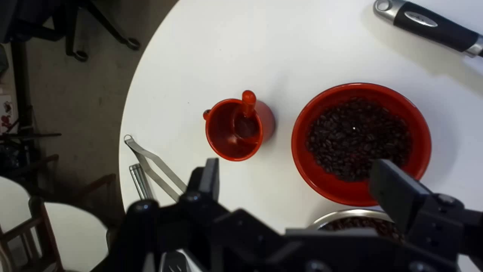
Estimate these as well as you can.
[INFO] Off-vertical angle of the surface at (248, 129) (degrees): 78
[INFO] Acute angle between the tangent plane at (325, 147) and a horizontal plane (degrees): 6
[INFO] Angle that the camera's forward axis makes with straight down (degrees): 28
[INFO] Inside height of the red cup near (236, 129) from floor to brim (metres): 0.08
